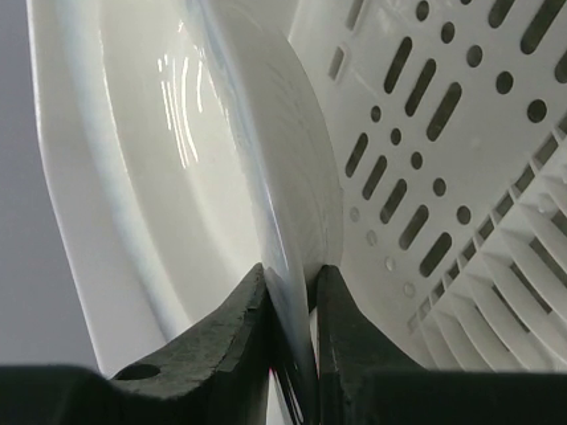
> Please report the left/right offset of the white plate @ (195, 102) from the gripper.
43 mm to the left to line up with the white plate @ (195, 102).
> How deep is the white plate @ (195, 102) relative to the fingertips, in the gripper's pointing direction?
Still 86 mm.
